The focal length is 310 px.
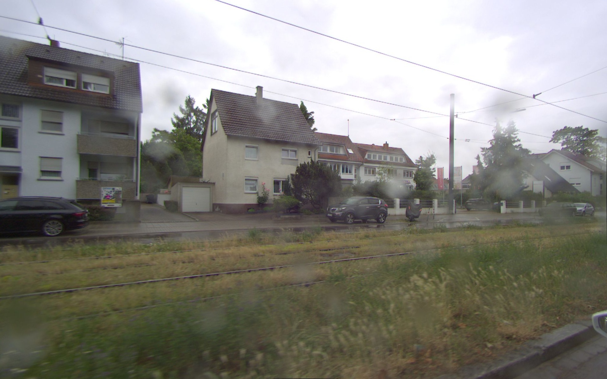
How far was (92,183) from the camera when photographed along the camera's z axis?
19623mm

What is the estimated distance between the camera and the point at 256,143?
26.0 m

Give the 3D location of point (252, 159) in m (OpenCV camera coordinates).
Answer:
(-4.42, -2.60, 25.72)

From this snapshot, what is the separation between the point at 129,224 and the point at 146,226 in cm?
287

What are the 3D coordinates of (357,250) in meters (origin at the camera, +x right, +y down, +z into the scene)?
(1.50, 1.64, 9.12)

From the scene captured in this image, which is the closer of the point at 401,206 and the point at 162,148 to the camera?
the point at 401,206

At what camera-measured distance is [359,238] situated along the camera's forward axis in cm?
1138

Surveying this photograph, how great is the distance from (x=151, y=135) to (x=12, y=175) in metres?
42.3

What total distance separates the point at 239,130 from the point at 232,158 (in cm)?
224

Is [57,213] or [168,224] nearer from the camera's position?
[57,213]

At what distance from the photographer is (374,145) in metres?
64.0

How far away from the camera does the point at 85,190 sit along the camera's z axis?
63.8 ft

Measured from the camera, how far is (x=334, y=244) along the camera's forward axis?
1006 centimetres

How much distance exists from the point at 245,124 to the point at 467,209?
90.2 ft

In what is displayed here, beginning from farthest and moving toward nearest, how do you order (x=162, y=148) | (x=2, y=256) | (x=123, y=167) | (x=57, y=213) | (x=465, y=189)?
(x=465, y=189) → (x=162, y=148) → (x=123, y=167) → (x=57, y=213) → (x=2, y=256)

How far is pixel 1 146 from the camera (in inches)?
713

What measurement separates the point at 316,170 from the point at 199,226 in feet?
30.7

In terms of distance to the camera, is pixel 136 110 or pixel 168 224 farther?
pixel 136 110

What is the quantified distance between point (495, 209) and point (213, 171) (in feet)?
104

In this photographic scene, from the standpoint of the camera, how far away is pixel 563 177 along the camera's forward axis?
60.4m

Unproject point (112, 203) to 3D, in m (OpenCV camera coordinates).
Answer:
(-10.31, 0.60, 16.61)

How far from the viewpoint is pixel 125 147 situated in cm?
2055

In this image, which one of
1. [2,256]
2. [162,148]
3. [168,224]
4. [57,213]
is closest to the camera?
[2,256]
